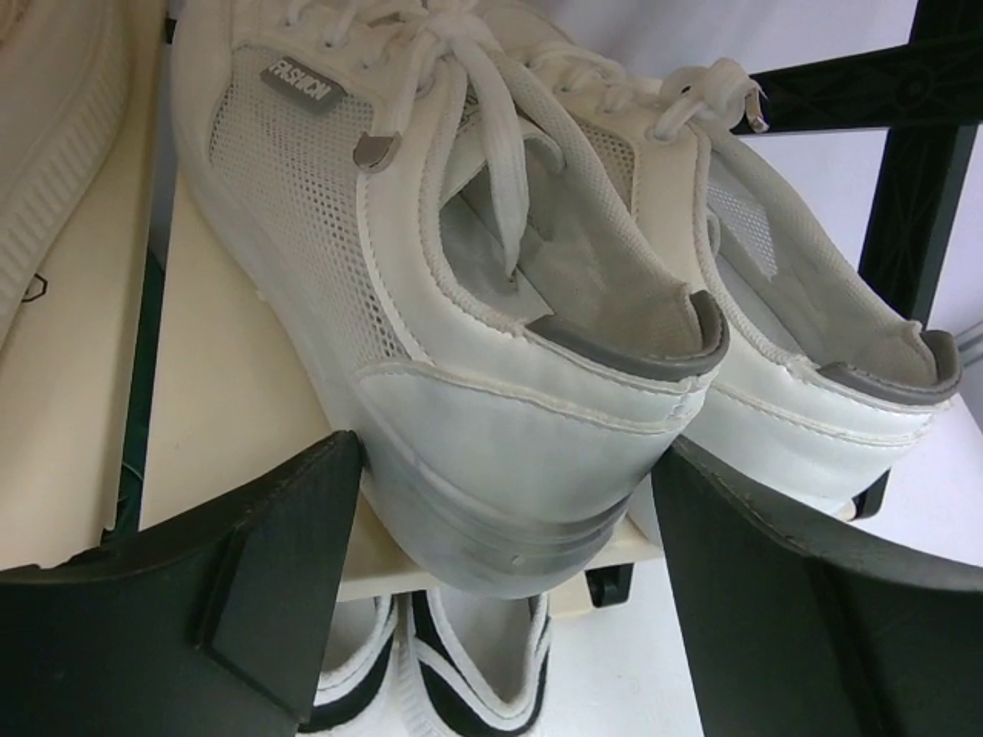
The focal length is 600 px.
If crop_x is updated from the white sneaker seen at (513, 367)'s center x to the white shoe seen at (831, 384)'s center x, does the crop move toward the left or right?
right
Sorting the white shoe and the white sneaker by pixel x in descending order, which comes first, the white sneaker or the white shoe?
the white shoe
